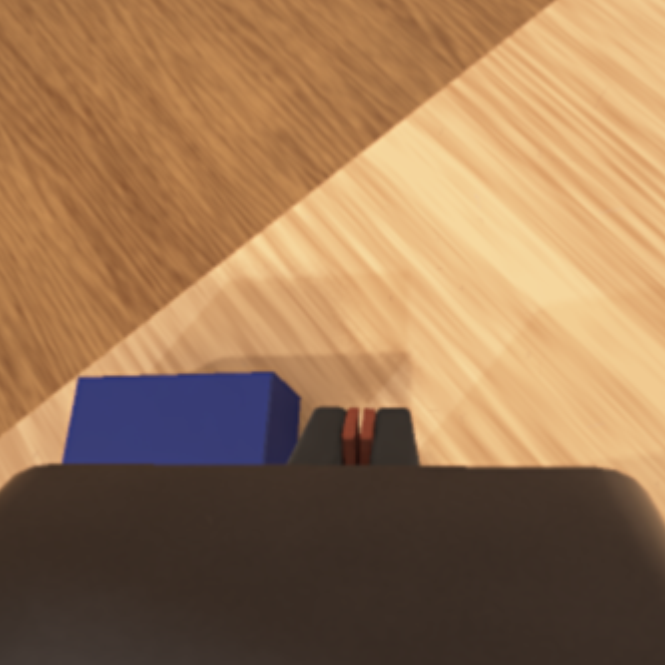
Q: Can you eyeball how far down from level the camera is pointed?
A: roughly 65°
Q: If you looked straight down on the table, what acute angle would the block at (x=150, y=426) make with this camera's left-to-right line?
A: roughly 4°
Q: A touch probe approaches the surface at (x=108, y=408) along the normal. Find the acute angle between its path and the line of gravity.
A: roughly 0°
